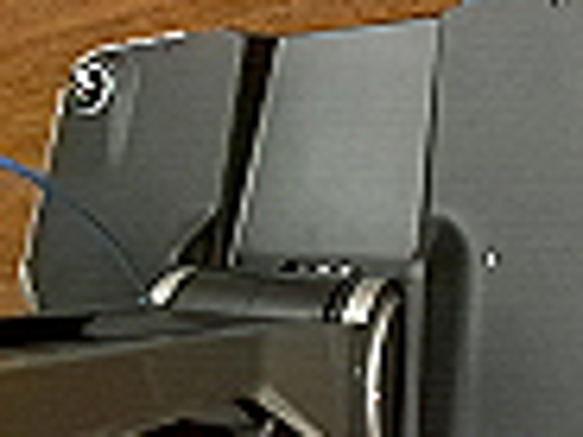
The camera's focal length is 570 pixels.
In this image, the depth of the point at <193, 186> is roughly 21.4 inches.
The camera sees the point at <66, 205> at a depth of 24.0 inches.
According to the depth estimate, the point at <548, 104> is 16.1 inches from the camera.
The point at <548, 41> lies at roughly 16.5 inches from the camera.
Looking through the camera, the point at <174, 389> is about 8.7 inches away.
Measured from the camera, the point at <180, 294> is 15.4 inches away.
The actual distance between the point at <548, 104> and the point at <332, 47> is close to 8.7 inches.
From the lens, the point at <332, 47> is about 21.5 inches away.
